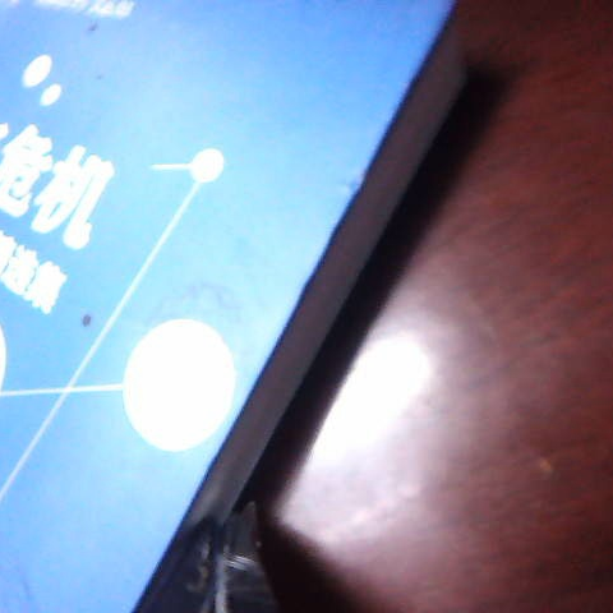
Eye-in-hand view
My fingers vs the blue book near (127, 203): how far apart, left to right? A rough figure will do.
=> Left by 2 centimetres.
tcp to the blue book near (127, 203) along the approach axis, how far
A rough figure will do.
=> 4 centimetres.
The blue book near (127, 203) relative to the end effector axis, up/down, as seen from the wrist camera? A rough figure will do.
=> Up by 4 centimetres.
